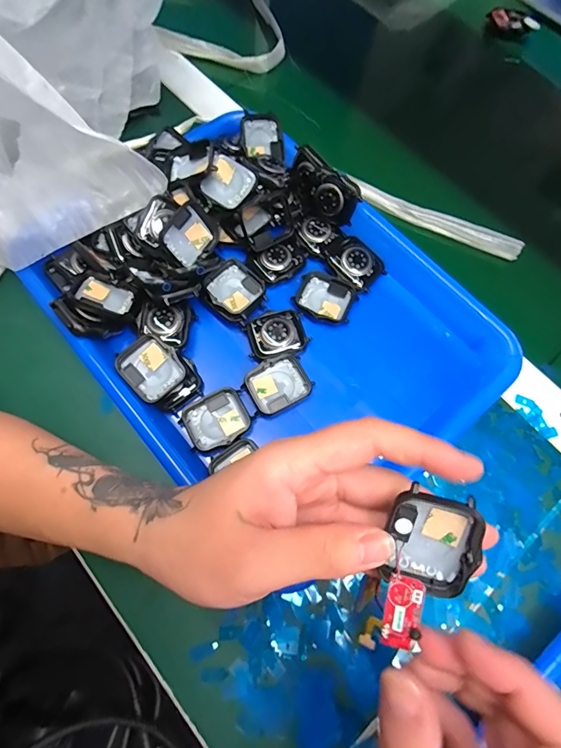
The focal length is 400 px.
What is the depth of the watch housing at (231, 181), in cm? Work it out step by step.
Endpoints: (211, 165), (256, 187)
True size: about 3.9 cm
Size in the image = sqrt((256 - 211)^2 + (187 - 165)^2) = 50 px
Depth = focal length * true size / size in the image = 400 * 3.9 / 50 = 31.2 cm
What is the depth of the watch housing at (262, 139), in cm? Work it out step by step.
Endpoints: (261, 115), (261, 161)
True size: about 3.9 cm
Size in the image = 161 - 115 = 46 px
Depth = focal length * true size / size in the image = 400 * 3.9 / 46 = 33.9 cm
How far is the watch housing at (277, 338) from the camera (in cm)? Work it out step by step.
Endpoints: (248, 340), (303, 328)
True size: about 4.3 cm
Size in the image = sqrt((303 - 248)^2 + (340 - 328)^2) = 56 px
Depth = focal length * true size / size in the image = 400 * 4.3 / 56 = 30.7 cm
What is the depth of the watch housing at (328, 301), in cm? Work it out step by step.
Endpoints: (299, 287), (350, 309)
True size: about 4.5 cm
Size in the image = sqrt((350 - 299)^2 + (309 - 287)^2) = 56 px
Depth = focal length * true size / size in the image = 400 * 4.5 / 56 = 32.1 cm
